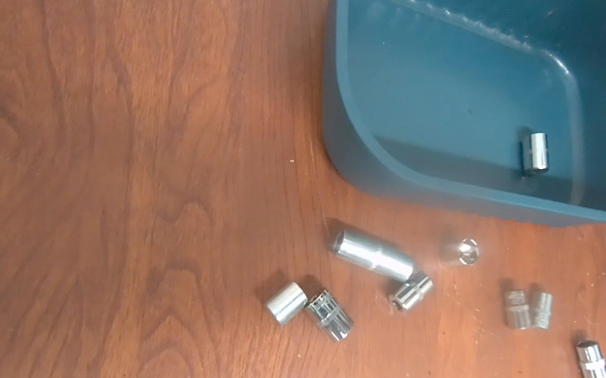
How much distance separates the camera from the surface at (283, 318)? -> 0.194 m
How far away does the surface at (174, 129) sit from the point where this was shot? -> 0.222 m
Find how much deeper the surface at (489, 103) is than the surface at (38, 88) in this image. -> 0.062 m
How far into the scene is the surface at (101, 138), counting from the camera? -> 0.213 m
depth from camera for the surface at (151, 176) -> 0.213 m
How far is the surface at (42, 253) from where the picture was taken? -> 0.194 m
